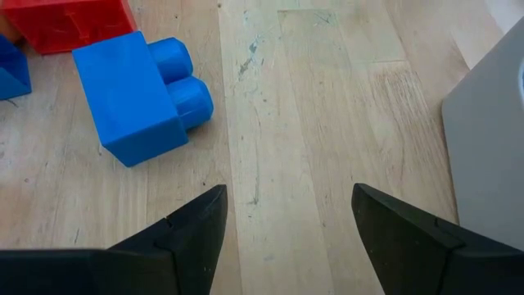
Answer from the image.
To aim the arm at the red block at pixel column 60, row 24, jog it 5.4 inches left and 2.8 inches up.
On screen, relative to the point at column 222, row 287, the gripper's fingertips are higher.
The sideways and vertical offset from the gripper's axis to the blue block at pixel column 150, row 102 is 2.7 inches left and 1.2 inches up.
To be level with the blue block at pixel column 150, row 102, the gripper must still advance 1.5 inches.
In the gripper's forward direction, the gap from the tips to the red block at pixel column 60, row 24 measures 3.3 inches.
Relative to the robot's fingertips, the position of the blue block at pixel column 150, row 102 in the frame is higher.
